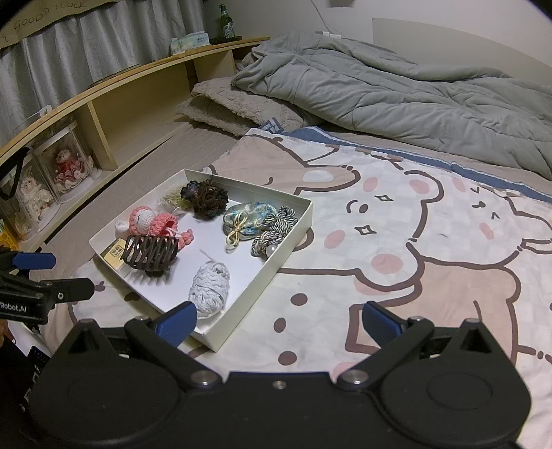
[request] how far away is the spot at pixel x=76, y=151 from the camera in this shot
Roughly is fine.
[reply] approximately 60cm
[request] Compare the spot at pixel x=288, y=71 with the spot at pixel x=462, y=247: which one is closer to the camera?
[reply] the spot at pixel x=462, y=247
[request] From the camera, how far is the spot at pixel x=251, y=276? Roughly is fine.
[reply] approximately 37cm
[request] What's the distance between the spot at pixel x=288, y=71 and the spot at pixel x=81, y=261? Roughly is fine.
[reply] approximately 77cm
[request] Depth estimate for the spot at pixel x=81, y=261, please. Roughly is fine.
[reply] approximately 44cm
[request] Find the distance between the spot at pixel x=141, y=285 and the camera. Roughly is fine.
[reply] approximately 36cm
